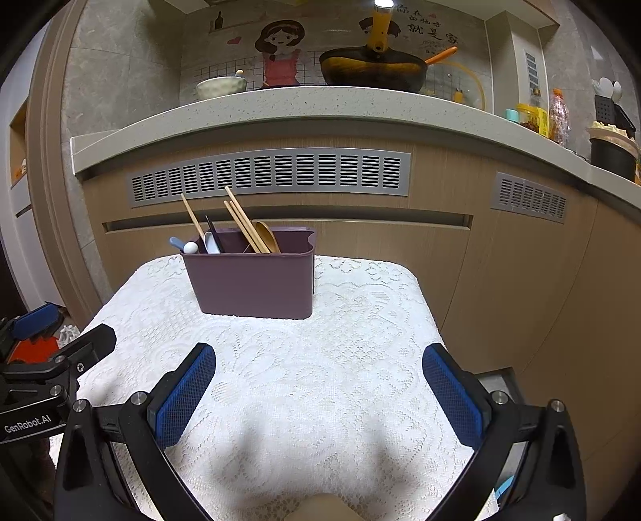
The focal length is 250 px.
How far does the camera sit from point <331, 81>, in meters? Number only.
0.50
Work out how far point <115, 304> is from point <442, 440>. Give it in meters. Number only.
0.54
At what distance from the camera does point <335, 162> appear, in meters? Number only.
0.39
So which is further, point <350, 440> or point <115, 304>?
point <115, 304>
Does point <321, 336> appear deeper in the image than point <442, 440>? Write 1 for yes and 0 for no.
1
What is the depth value of point <500, 205>, in meters? Number only.
0.39
